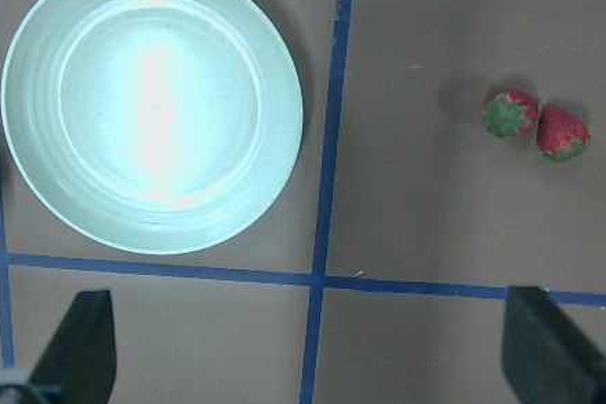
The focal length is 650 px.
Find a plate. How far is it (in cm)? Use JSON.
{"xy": [153, 96], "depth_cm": 43.4}
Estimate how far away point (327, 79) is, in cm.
43.2
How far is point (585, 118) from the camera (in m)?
0.43
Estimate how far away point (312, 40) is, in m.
0.42
